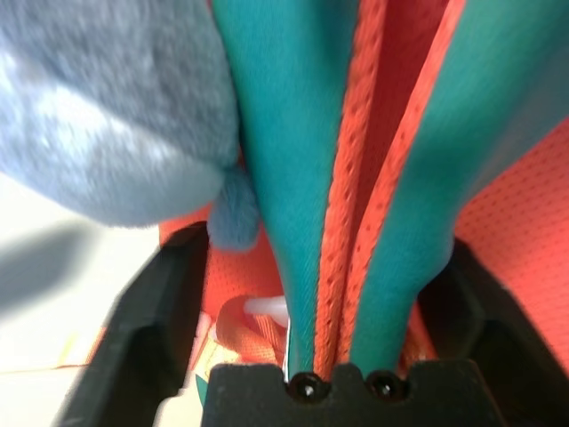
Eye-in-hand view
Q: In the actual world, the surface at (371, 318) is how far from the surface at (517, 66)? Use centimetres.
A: 6.4 centimeters
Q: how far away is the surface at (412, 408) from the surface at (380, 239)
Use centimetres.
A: 3.5 centimeters
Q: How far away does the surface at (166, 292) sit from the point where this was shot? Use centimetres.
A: 8.1 centimeters
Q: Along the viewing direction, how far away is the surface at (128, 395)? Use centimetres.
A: 6.6 centimeters
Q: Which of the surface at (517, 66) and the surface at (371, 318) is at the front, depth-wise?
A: the surface at (517, 66)
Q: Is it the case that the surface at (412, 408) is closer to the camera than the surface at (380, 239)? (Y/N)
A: Y
